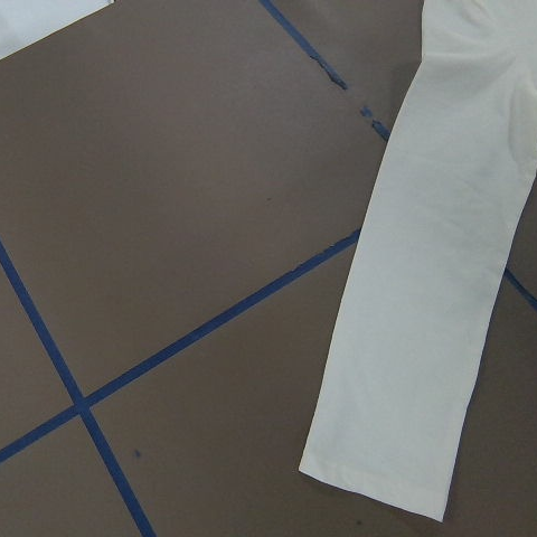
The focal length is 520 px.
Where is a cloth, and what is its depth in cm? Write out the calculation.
Position in the image: (455, 178)
Edge pixels: (364, 224), (505, 264)
Size in the image = sqrt((505 - 364)^2 + (264 - 224)^2) = 147 px
Real size ≈ 13.5 cm
Distance from the camera = focal length * real size / size in the image = 520 * 13.5 / 147 = 47.8 cm
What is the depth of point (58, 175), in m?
0.55
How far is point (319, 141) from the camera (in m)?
0.55
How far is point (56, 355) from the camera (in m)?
0.49
